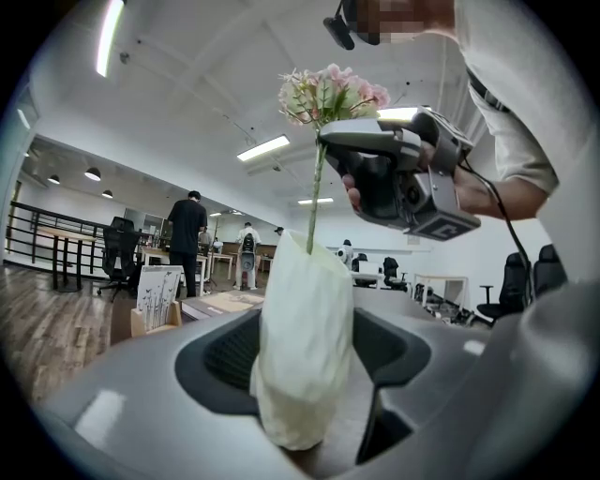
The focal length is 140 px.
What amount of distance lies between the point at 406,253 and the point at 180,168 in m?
6.794

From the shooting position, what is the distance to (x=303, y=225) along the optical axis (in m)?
5.725

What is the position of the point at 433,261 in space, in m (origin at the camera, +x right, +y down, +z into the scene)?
(4.186, 0.700, 3.552)

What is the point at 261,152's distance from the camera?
2.315 meters

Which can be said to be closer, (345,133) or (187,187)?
(345,133)

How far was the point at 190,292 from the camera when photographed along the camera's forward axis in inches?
68.21

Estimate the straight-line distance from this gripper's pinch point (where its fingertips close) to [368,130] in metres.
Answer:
0.168

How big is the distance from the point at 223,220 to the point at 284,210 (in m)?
3.375

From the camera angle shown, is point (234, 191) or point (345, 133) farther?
point (234, 191)

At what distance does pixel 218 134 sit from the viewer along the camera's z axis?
2634 mm

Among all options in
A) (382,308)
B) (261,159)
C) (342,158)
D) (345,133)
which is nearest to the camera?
(345,133)

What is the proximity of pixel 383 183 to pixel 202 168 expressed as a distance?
159.41 inches

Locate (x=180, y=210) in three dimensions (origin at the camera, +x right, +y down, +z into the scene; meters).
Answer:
(-1.664, -0.393, 1.555)

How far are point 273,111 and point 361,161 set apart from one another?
3.199 metres

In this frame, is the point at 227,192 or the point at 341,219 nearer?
the point at 227,192

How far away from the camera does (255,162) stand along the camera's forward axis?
11.838ft

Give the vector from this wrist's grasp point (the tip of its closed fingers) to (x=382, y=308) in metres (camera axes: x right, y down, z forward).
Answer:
(0.327, 0.242, 0.408)

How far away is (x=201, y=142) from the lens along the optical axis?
2613 millimetres

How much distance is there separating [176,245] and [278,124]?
2.920 m

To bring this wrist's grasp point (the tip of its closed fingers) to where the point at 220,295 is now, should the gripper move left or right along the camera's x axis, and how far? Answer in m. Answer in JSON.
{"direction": "left", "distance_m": 0.284}

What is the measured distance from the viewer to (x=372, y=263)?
2208 mm

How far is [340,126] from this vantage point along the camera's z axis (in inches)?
4.65

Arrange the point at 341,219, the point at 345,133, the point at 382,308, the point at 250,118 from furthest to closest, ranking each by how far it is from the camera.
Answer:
the point at 341,219 → the point at 250,118 → the point at 382,308 → the point at 345,133

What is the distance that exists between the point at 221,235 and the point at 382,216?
7.672 meters

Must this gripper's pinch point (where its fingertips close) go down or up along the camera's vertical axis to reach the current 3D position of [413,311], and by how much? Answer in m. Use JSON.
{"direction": "down", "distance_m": 0.245}

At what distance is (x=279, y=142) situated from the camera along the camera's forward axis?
2.082 metres

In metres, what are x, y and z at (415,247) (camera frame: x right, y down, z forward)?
(3.841, 0.296, 4.065)
